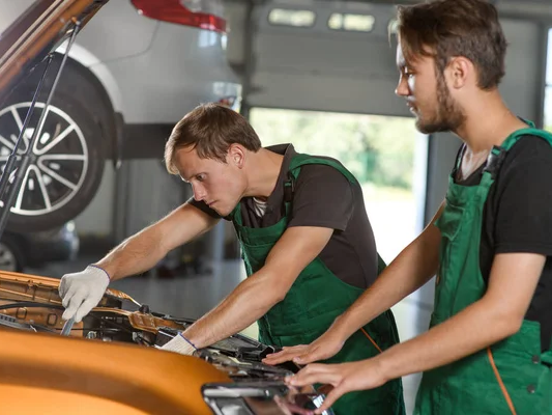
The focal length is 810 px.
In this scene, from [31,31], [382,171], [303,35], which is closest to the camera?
[31,31]

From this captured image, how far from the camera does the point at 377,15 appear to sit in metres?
9.32

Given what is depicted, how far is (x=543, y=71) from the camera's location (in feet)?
30.9

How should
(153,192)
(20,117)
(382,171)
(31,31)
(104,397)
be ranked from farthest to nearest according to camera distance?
(382,171) > (153,192) > (20,117) > (31,31) > (104,397)

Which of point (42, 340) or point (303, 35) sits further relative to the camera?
point (303, 35)

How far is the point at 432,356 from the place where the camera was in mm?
1140

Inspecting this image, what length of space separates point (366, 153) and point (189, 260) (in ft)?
22.9

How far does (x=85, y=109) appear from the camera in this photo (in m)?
4.45

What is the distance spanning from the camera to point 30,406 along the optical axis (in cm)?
101

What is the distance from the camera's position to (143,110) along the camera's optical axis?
177 inches

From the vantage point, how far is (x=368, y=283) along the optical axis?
6.24ft

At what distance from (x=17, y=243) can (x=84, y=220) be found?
2.65m

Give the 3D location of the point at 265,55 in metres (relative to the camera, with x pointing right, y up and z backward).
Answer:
(-0.12, 1.69, -9.06)

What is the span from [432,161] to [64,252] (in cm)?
528

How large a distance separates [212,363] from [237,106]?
3.49 m

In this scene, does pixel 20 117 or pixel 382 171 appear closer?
pixel 20 117

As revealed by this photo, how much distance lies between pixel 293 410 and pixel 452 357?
0.78ft

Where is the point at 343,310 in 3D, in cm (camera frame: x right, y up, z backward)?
(15, -23, -184)

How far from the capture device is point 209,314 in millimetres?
1541

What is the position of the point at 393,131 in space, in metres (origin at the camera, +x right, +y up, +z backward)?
(2.05, 1.33, -14.26)

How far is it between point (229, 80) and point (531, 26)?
5938 millimetres

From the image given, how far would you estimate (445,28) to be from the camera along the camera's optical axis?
1.22 metres

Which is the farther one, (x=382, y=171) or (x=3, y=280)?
(x=382, y=171)
